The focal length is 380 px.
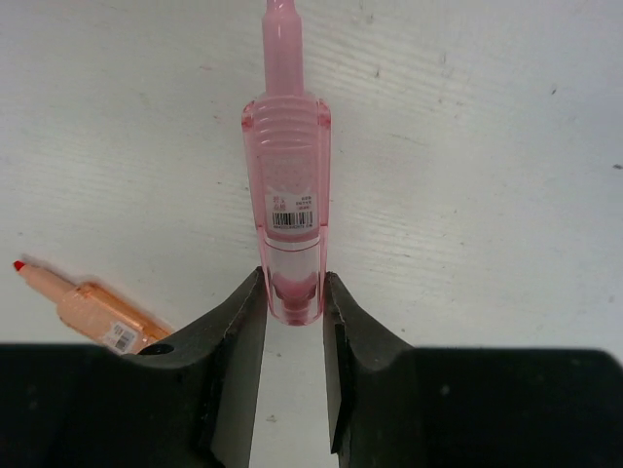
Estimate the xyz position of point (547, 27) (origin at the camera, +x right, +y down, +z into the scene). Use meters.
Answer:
(0.104, -0.094, 0.167)

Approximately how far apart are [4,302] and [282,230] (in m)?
0.190

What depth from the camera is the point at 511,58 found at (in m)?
0.171

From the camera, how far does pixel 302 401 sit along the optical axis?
0.763ft

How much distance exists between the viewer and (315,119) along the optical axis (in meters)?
0.109

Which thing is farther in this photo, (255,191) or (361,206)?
(361,206)

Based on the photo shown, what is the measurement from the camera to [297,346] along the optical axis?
0.220m

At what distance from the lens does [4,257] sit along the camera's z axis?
20.3cm

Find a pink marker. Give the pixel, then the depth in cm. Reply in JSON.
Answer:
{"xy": [288, 196], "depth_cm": 11.7}

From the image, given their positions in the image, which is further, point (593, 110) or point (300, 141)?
point (593, 110)

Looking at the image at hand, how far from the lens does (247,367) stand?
10.0 centimetres

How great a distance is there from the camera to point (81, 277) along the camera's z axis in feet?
0.678

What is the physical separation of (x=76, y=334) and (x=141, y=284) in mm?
54

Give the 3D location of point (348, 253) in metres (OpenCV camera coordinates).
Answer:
(0.019, 0.008, 0.202)

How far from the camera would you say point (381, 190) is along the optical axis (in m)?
0.191

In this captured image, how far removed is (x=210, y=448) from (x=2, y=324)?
21.4 cm

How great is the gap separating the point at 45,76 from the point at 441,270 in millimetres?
216

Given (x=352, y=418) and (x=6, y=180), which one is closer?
(x=352, y=418)
